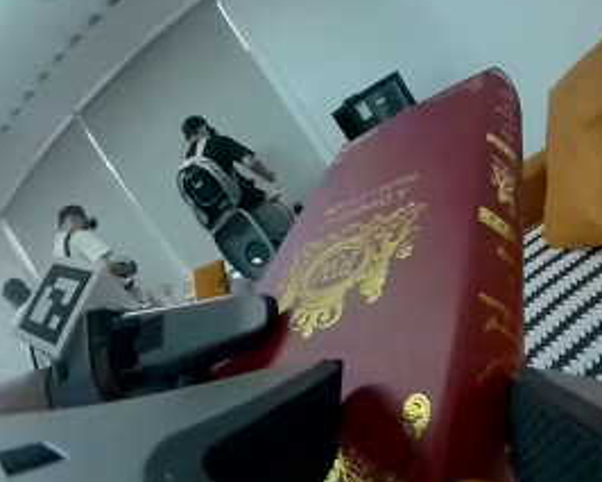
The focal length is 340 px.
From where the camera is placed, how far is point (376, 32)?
2334mm

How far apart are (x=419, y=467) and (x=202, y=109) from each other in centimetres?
317.8

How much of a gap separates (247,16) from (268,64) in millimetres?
418

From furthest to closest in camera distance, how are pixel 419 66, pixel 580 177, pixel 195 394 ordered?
1. pixel 419 66
2. pixel 580 177
3. pixel 195 394

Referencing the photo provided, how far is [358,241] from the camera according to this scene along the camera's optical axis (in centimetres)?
13.6

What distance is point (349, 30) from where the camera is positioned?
237.0cm

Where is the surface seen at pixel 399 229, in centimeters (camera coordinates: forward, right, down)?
(12.3, 3.5, -0.4)

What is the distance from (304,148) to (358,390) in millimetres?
2889

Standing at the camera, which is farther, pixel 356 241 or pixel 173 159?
pixel 173 159

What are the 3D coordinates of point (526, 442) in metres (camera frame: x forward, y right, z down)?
(0.069, 0.053, 0.055)

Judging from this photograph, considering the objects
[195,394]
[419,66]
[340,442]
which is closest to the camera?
[195,394]

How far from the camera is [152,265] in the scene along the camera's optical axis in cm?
356.2

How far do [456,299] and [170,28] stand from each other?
336.2 centimetres

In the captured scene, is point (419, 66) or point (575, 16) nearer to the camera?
point (575, 16)

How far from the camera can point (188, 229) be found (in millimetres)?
3349

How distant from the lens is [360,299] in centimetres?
12.1

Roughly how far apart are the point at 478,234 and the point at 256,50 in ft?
9.563

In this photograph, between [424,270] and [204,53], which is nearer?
[424,270]

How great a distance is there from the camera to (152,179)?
322.4 centimetres

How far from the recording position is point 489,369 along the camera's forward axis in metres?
0.085

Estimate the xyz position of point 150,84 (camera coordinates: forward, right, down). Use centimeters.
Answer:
(290.7, -136.7, -128.1)

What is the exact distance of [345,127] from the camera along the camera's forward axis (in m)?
2.254
